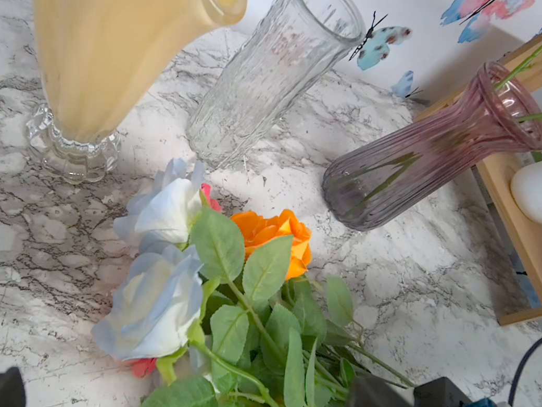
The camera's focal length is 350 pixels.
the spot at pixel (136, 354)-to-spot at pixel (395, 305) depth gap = 12.0 inches
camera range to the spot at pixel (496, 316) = 25.8 inches
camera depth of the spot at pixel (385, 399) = 3.5 inches
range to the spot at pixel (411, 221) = 24.2 inches
